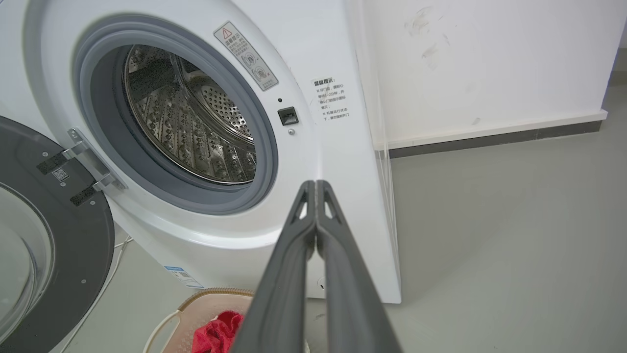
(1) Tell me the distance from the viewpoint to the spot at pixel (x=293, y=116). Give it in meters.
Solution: 0.314
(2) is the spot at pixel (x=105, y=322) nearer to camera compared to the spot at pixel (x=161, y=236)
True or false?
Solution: false
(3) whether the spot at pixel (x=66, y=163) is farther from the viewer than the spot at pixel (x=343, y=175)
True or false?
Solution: true
